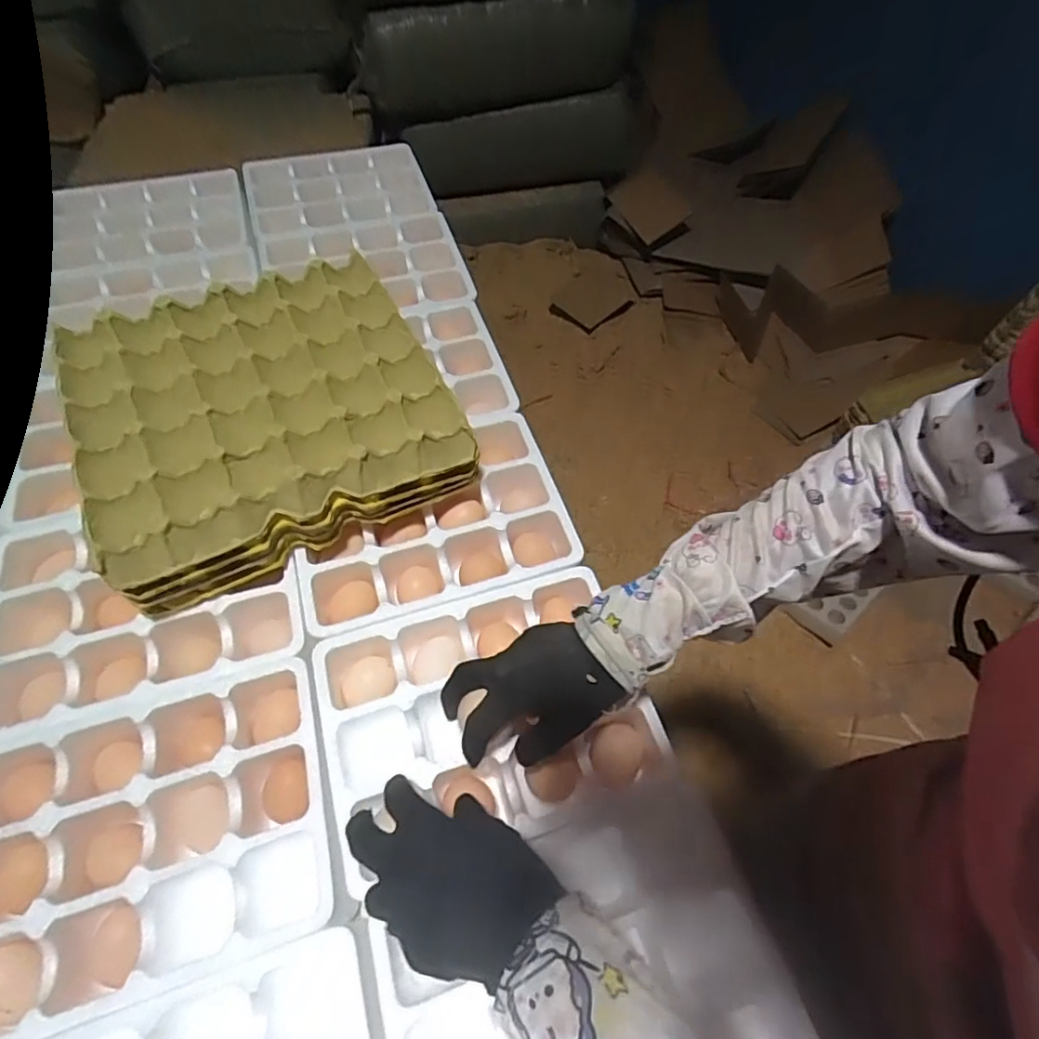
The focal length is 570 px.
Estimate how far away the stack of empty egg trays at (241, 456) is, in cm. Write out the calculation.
Edges: (80, 515), (456, 397)
True size ≈ 36.7 cm
Size in pixels = √((456 - 80)² + (515 - 397)²) = 394 px
Distance = focal length · true size / size in pixels = 570 · 36.7 / 394 = 53.1 cm
